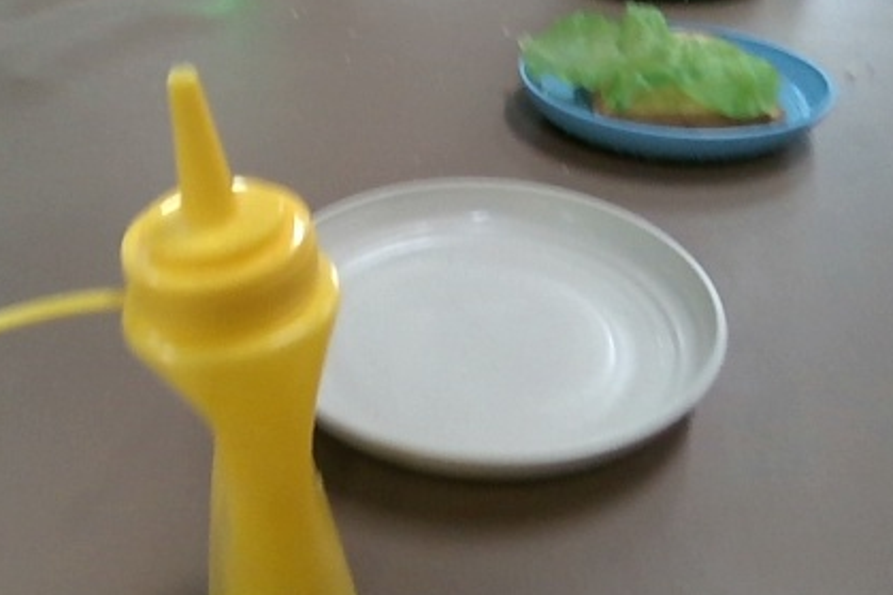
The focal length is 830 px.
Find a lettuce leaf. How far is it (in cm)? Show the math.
Position in the image: (629, 58)
Edge pixels: (520, 49), (773, 67)
Size in pixels = √((773 - 520)² + (67 - 49)²) = 254 px
Actual size ≈ 16.1 cm
Distance from the camera = focal length · actual size / size in pixels = 830 · 16.1 / 254 = 52.6 cm
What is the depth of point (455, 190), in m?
0.425
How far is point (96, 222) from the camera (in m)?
0.454
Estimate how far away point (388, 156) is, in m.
0.511
